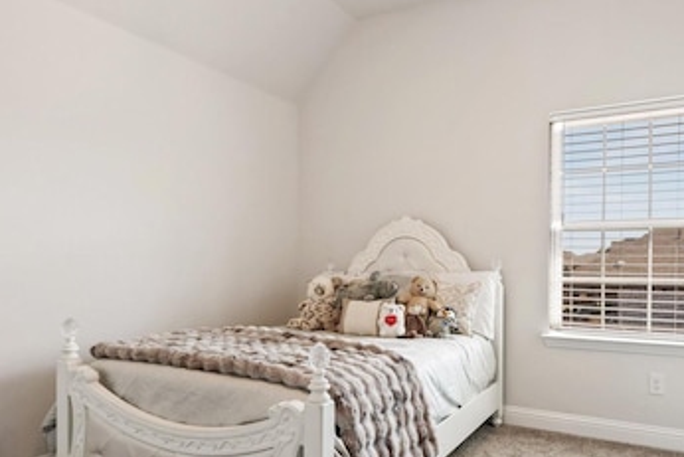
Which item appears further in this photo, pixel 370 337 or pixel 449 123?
pixel 449 123

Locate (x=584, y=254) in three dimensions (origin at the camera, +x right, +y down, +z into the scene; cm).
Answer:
(152, 17, 317)

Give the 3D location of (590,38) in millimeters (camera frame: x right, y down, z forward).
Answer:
(1512, -1132, 3182)

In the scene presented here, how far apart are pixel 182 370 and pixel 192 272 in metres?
1.49

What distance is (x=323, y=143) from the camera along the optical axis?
4.27 m

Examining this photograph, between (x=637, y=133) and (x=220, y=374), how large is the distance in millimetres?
2698

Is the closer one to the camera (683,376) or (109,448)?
(109,448)

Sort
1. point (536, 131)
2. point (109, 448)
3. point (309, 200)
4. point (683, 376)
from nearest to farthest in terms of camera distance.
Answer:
1. point (109, 448)
2. point (683, 376)
3. point (536, 131)
4. point (309, 200)

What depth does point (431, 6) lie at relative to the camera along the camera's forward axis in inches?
149

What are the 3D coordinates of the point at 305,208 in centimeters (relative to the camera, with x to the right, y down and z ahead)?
(-27, -14, 432)

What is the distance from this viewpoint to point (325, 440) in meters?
1.58

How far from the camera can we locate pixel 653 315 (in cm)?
292

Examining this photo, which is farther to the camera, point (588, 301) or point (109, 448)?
point (588, 301)

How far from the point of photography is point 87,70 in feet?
9.85

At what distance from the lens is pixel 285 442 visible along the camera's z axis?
1626 mm

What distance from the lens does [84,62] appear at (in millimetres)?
2987

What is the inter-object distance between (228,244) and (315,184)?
901 mm

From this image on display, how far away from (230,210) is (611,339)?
8.58 feet

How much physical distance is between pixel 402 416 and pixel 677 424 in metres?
1.84

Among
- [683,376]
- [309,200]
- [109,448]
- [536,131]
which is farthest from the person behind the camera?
[309,200]

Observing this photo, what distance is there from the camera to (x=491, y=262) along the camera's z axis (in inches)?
134

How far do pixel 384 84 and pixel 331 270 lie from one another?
142 cm

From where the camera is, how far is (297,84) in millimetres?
4276
